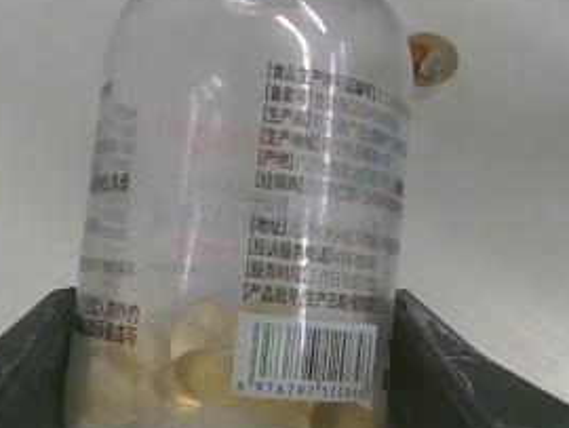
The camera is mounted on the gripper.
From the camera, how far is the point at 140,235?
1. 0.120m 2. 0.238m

1

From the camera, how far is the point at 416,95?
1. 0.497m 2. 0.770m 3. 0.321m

1

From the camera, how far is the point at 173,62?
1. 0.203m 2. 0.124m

2

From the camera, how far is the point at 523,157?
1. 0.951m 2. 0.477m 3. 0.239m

2

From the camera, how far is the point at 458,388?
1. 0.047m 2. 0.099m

2

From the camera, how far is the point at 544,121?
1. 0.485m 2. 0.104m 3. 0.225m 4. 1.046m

1

